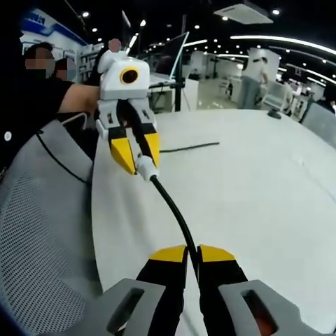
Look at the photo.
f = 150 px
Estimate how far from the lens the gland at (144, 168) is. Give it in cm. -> roughly 16.8 cm
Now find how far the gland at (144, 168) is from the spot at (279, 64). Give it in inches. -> roughly 258.3 in
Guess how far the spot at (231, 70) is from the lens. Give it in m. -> roughly 4.324 m
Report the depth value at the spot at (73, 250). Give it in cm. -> roughly 17.5 cm
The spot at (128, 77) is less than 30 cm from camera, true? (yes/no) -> yes
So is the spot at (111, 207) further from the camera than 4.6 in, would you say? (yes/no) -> yes
